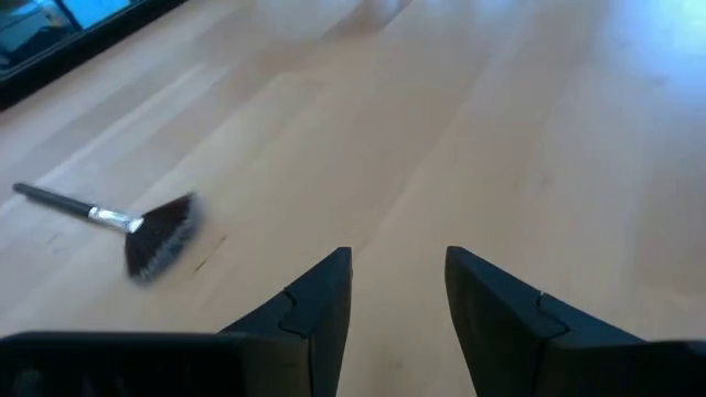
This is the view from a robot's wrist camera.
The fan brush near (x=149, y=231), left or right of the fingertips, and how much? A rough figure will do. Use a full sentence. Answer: Laterally, the fan brush near (x=149, y=231) lies away from the gripper tips by 12 cm left.
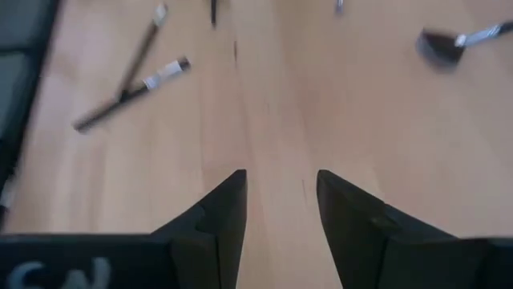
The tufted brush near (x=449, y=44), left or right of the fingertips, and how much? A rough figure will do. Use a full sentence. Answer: Laterally, the tufted brush near (x=449, y=44) lies away from the gripper tips by 18 cm right.
